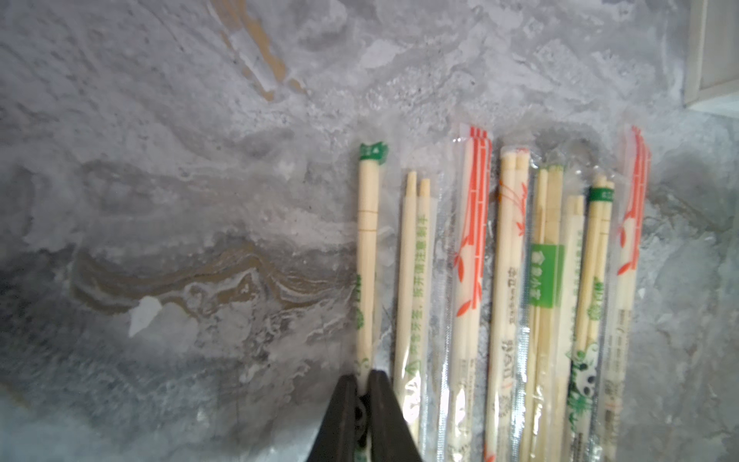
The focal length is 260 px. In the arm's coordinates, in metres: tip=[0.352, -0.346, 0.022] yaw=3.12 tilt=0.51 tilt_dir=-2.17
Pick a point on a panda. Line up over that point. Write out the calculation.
Panda: pixel (584, 377)
Where the gripper would land: (363, 383)
Error right in the image: about 0.113 m
Error up in the image: about -0.016 m (measured in the arm's xy plane; from this camera angle, the point appears above the landing spot)
Image right, in the arm's axes = (cos(yaw), sin(yaw)) = (cos(3.12), sin(3.12)) = (-1.000, 0.022)
Image up, in the arm's axes = (-sin(yaw), cos(yaw)) = (-0.022, -1.000)
Move = error right * image right + error up * image up = 0.113 * (-1.000, 0.022) + (-0.016) * (-0.022, -1.000) = (-0.113, 0.018) m
Target = tip + move = (0.352, -0.346) + (-0.113, 0.018) = (0.239, -0.328) m
Length of the move = sqrt((-0.113)^2 + 0.018^2) = 0.114 m
Already lined up (within 0.02 m)? 0.114 >= 0.02, so no
